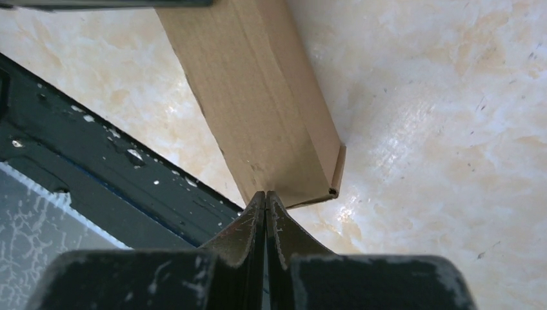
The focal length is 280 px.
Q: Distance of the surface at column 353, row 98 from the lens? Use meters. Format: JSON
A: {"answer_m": 0.219}
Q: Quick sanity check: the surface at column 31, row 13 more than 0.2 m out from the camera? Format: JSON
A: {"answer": true}
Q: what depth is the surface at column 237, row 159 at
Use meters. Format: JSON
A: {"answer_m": 0.153}
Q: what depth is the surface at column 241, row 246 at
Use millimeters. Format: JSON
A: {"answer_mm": 76}
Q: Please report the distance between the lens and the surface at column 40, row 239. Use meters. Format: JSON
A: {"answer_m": 0.345}
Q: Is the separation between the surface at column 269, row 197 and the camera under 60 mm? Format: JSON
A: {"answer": false}
